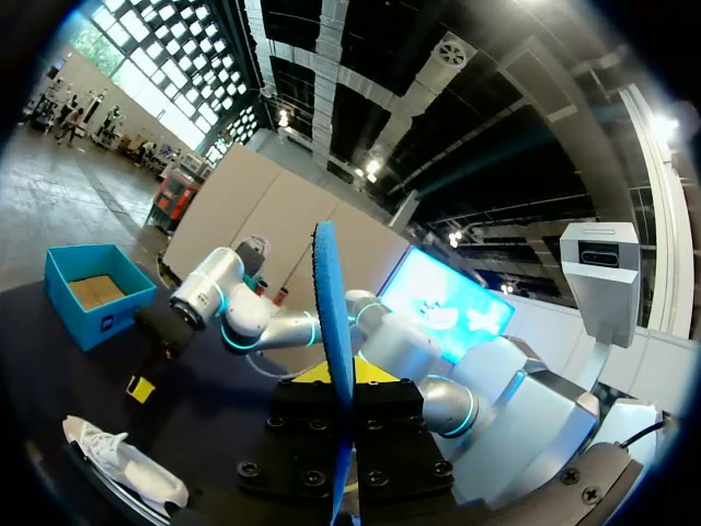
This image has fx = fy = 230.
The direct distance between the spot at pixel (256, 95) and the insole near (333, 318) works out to 883 centimeters.
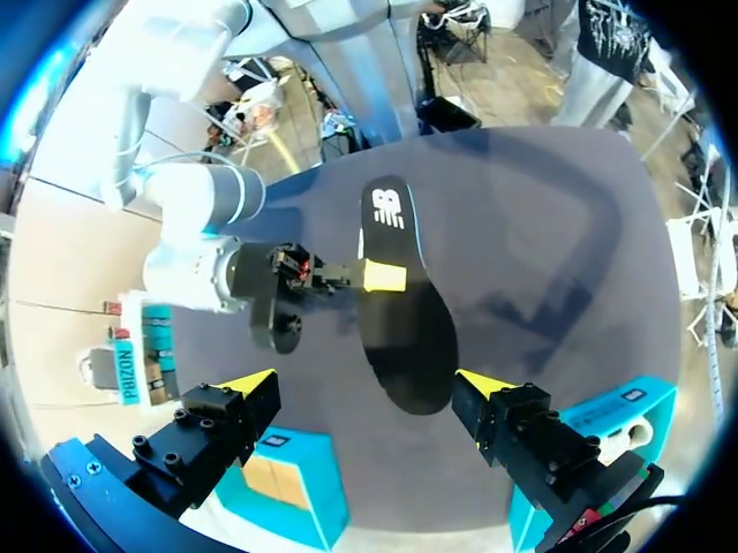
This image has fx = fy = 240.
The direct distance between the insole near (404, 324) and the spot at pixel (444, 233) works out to 29 centimeters.
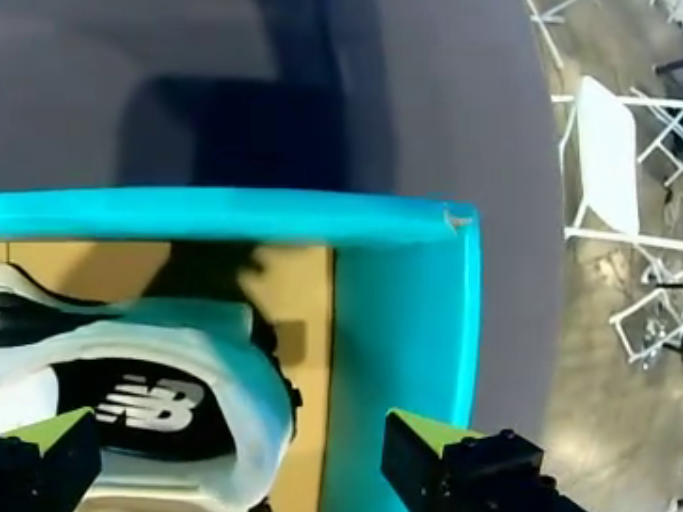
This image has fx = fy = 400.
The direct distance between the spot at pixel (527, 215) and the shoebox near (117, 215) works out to 32 centimeters.
